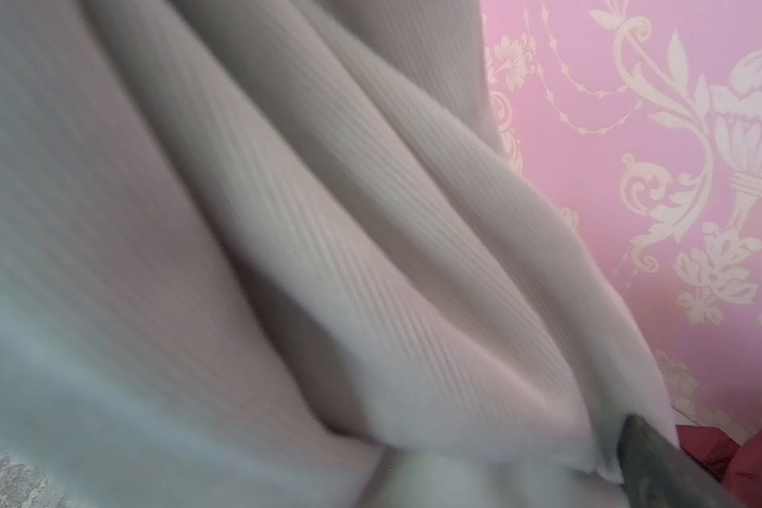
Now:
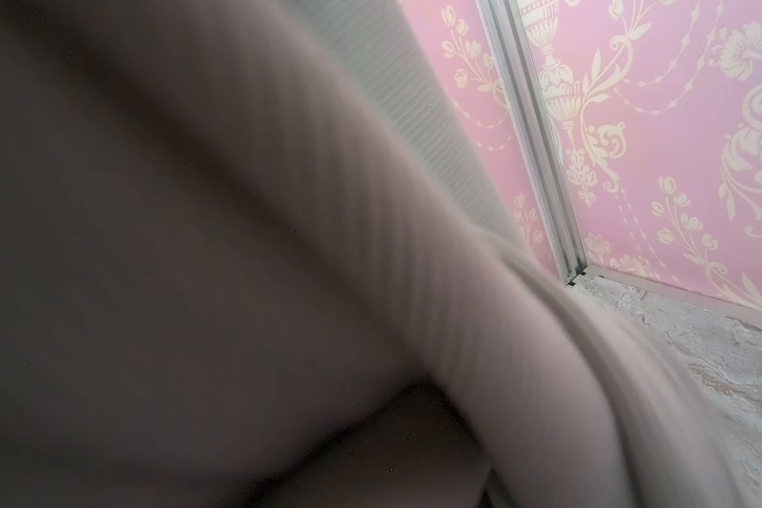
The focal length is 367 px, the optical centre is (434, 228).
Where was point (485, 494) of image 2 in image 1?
moved
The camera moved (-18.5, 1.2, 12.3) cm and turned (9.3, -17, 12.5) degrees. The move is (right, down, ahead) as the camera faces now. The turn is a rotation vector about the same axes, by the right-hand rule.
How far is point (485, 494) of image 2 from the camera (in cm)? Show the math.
Match in image 1: it moved, so can't triangulate
Estimated depth ≈ 6.8 cm
